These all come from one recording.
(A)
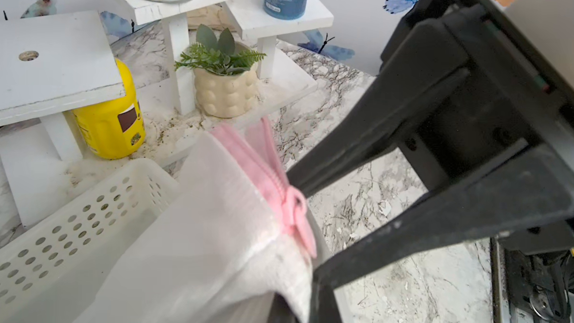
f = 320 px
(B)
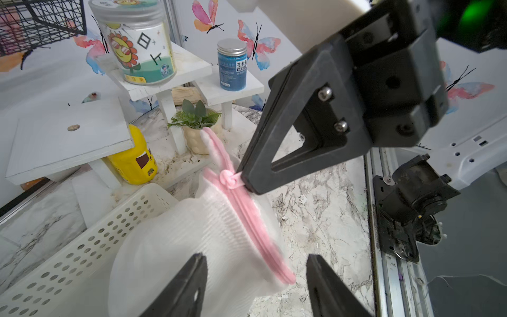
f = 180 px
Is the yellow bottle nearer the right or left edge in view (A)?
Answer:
left
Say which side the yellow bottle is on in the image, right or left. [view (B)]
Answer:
left
